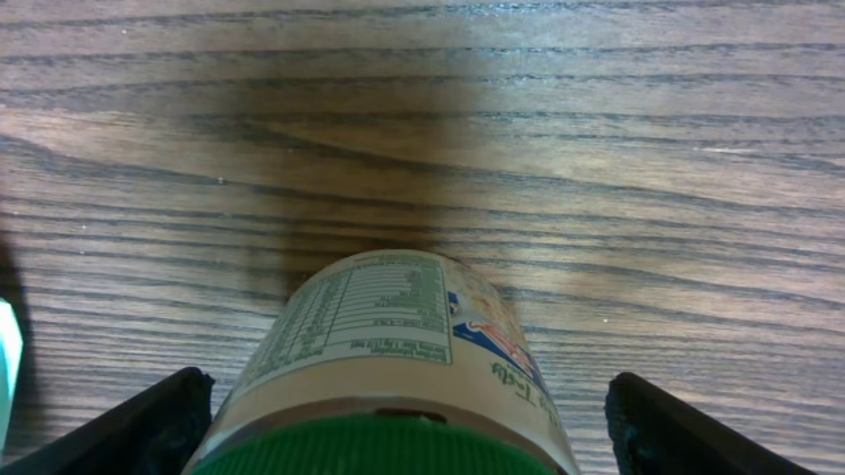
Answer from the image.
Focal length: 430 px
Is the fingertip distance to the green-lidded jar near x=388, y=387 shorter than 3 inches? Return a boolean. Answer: true
